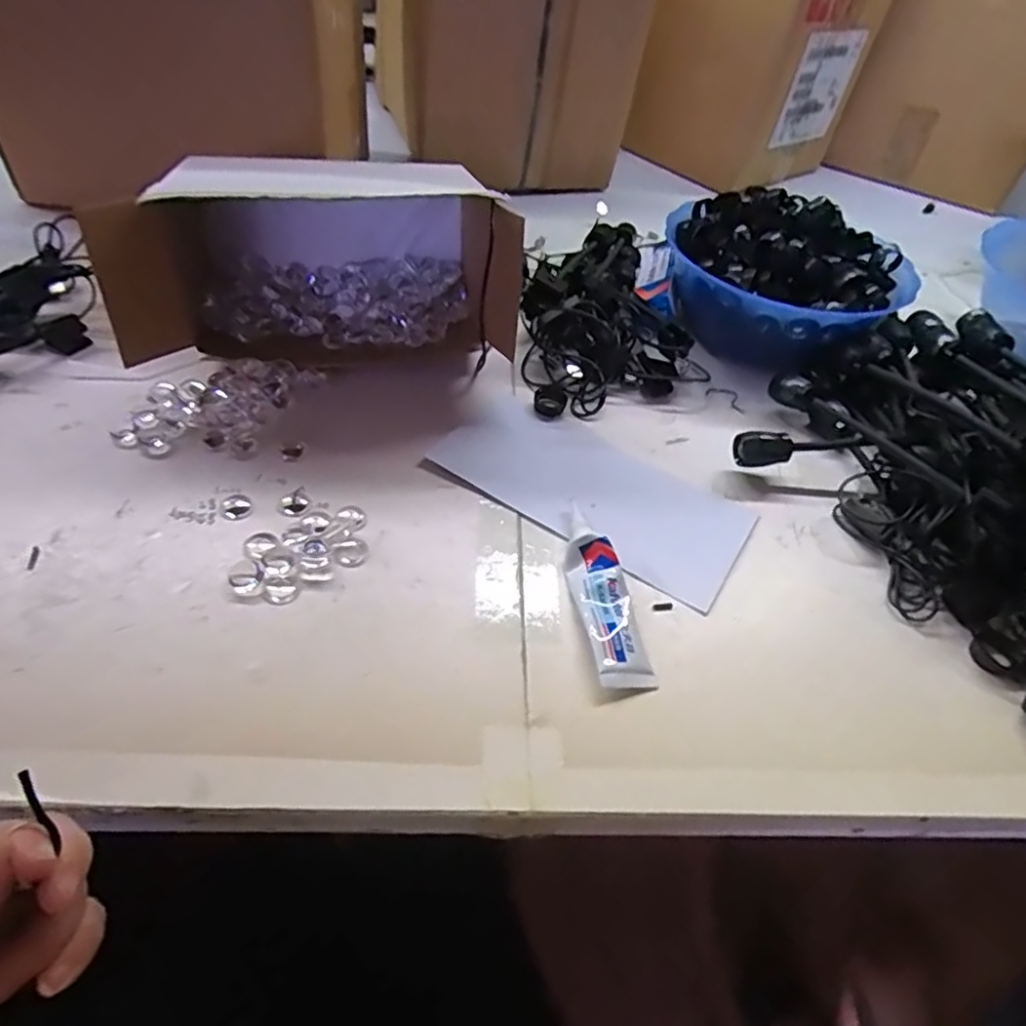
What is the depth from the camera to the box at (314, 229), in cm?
55.9
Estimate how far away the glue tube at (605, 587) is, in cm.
42.5
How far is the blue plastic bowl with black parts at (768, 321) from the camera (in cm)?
65.5
